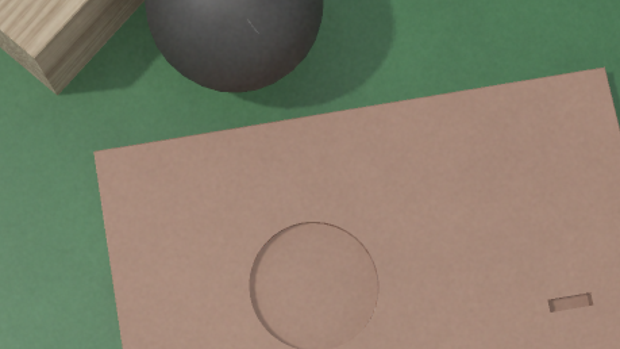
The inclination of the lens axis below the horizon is 77°.
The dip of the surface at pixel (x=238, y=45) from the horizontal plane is 50°.
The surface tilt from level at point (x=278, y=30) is 49°.
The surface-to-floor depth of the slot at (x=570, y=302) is 0.5cm.
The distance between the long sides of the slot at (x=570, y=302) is 0.5cm.
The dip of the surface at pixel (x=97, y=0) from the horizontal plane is 89°.
